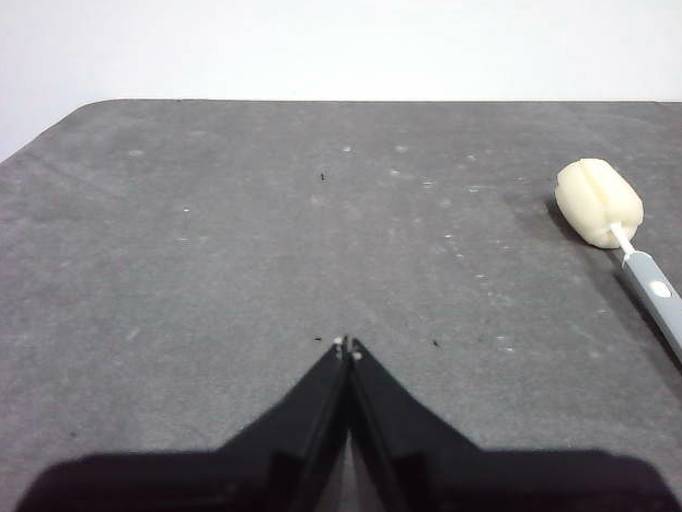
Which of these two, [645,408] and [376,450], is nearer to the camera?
[376,450]

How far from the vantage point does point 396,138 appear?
59.3cm

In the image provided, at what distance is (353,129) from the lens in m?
0.617

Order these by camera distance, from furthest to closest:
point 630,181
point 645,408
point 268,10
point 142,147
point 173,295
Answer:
point 268,10, point 142,147, point 630,181, point 173,295, point 645,408

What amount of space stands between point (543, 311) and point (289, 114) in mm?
447

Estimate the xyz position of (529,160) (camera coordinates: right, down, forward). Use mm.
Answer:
(205, -104, 540)

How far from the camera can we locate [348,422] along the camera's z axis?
0.391 ft

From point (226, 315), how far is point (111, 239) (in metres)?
0.140

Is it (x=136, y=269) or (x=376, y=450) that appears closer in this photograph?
(x=376, y=450)

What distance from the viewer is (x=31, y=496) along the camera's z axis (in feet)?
0.173

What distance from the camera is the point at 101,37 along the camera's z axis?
2.160 feet

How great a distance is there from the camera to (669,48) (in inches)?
26.62

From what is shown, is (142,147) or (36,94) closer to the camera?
(142,147)

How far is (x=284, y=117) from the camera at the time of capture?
0.650 metres

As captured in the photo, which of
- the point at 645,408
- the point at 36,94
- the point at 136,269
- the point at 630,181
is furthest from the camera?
the point at 36,94

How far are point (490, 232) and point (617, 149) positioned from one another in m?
0.270

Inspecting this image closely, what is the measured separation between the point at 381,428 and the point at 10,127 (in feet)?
2.683

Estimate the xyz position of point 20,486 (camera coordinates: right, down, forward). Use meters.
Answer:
(-0.143, 0.103, 0.222)

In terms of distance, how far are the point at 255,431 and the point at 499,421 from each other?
20.1 cm

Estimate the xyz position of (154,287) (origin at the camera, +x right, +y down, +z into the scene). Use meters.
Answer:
(-0.128, 0.021, 0.344)

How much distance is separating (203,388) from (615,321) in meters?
0.259

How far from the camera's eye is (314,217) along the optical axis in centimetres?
43.0

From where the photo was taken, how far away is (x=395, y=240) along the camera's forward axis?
40.1 centimetres
